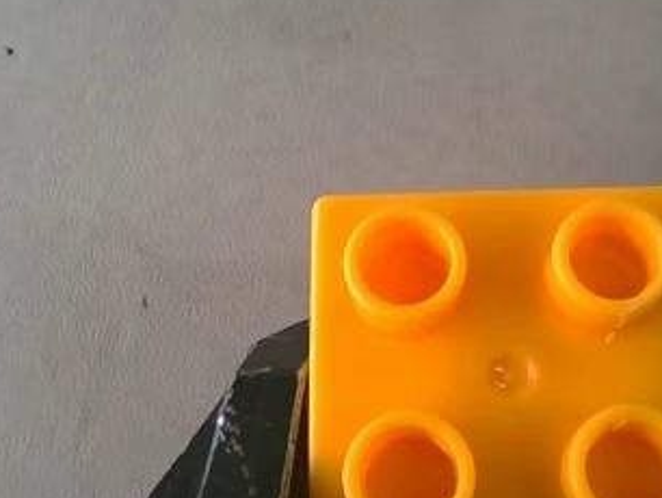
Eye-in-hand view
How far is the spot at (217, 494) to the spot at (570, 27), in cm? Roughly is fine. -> 8 cm
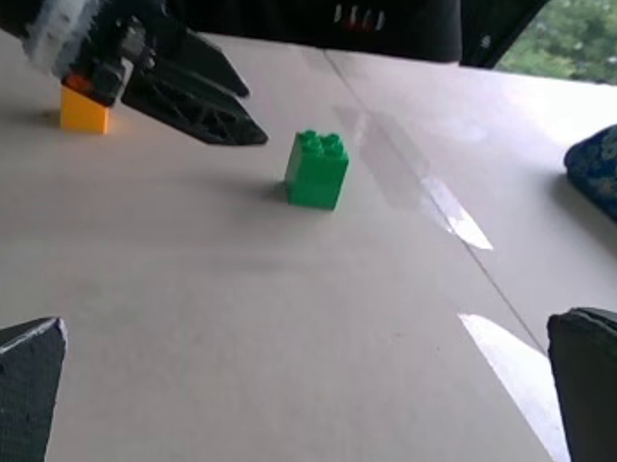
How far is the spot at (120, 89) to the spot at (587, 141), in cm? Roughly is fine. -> 38 cm
